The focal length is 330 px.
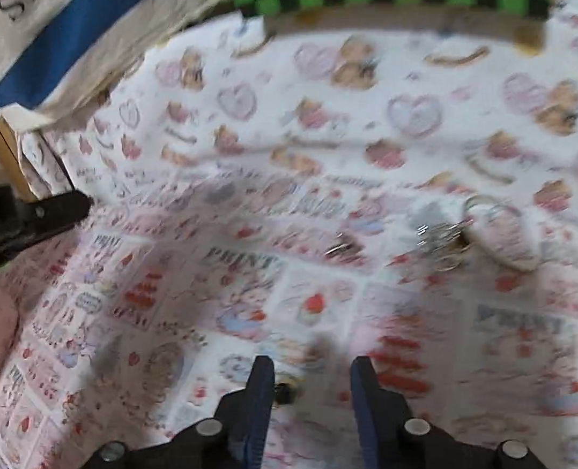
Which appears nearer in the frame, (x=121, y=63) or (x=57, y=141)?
(x=121, y=63)

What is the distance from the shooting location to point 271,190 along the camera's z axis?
0.27 meters

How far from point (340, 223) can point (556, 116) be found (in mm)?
164

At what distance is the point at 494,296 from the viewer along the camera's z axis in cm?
15.3

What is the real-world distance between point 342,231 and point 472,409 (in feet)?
0.44

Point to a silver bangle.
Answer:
(503, 235)

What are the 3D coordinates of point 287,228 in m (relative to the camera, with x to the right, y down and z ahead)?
(-0.001, -0.004, 0.226)

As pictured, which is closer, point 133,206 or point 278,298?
point 278,298

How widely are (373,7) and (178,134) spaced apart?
21.0 cm

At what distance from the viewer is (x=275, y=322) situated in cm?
17.2

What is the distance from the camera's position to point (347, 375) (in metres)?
0.14

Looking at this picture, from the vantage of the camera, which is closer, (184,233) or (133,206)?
(184,233)

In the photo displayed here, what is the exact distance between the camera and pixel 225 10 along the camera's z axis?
232 mm

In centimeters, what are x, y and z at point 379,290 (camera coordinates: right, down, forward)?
(5.0, 3.1, 17.4)

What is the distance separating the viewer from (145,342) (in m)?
0.18

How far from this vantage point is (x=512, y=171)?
185 millimetres

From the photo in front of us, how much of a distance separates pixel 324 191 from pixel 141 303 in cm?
15.7

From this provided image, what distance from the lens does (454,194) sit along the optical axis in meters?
0.22
